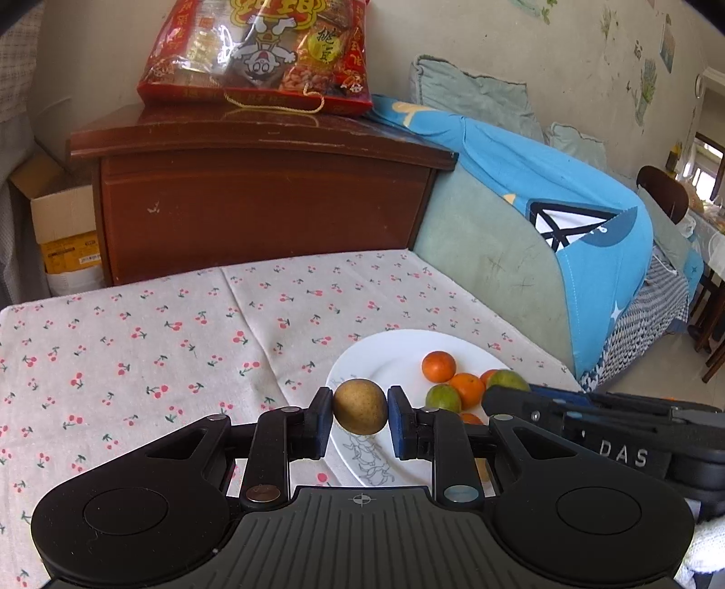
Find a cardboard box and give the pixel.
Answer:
(59,227)

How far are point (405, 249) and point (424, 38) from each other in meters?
0.615

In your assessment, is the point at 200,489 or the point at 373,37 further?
the point at 373,37

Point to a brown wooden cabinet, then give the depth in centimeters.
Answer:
[263, 200], 36.9 centimeters

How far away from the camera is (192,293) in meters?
0.321

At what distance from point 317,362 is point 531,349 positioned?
257mm

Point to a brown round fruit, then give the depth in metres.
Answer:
(360, 407), 0.137 metres

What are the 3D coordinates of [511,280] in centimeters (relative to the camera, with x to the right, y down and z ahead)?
(18.9, -4.3, 40.3)

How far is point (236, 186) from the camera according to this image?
342 mm

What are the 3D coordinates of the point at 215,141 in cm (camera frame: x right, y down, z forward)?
(-15.0, -17.4, 28.7)

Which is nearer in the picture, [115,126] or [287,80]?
[115,126]

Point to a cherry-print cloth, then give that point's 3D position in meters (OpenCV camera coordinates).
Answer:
(136,345), at (-0.201, 0.028, 0.251)

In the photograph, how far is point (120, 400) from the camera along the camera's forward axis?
205 millimetres

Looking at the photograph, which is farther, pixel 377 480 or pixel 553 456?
pixel 377 480

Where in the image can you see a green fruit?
(443, 398)

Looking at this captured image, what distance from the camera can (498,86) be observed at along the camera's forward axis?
750mm

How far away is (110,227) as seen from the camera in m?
0.291

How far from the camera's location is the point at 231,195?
34.5 centimetres

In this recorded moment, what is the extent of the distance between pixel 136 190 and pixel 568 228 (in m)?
0.474

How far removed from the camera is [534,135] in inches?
32.42

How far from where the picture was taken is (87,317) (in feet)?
0.824

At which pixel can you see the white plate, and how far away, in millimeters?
(390, 351), 316 millimeters

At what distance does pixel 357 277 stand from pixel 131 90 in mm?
628
